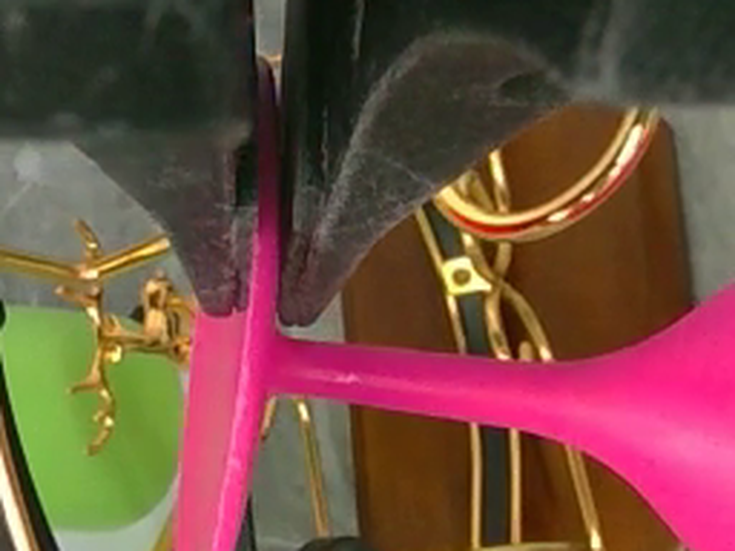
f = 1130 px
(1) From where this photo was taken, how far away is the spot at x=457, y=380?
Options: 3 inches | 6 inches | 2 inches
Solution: 6 inches
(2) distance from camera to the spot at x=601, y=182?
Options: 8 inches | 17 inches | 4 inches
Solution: 17 inches
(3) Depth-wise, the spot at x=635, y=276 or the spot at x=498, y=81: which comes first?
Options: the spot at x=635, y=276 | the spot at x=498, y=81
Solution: the spot at x=498, y=81
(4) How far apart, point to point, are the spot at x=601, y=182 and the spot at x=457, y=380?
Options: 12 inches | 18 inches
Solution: 12 inches
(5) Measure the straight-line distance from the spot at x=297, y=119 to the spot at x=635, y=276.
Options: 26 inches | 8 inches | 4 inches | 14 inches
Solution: 14 inches
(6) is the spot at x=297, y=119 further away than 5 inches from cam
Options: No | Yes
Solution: No
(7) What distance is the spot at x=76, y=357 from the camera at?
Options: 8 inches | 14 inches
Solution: 14 inches
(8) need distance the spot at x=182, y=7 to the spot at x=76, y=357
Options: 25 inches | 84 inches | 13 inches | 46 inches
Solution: 13 inches
